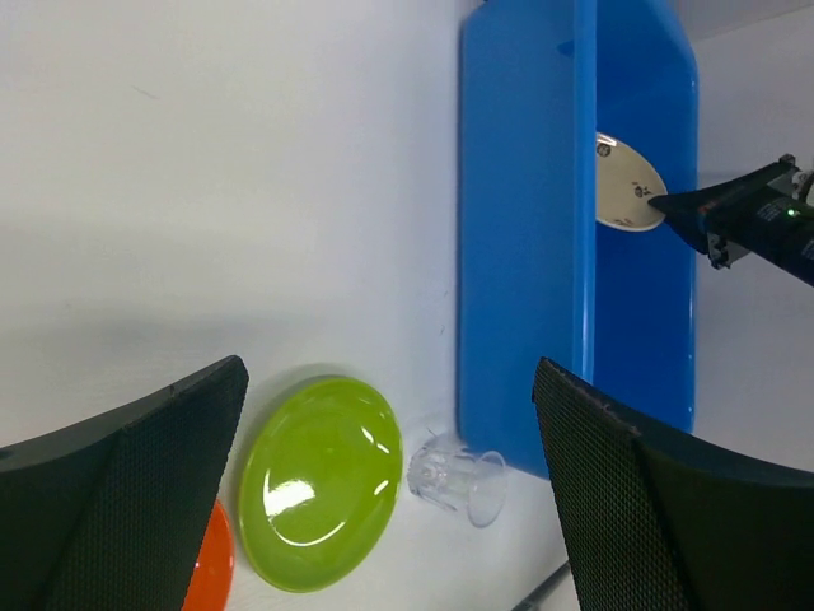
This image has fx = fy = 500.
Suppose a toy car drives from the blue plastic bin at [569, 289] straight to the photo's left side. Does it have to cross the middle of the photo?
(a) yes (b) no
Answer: a
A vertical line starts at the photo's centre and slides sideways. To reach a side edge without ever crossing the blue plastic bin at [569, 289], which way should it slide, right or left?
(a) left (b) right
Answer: a
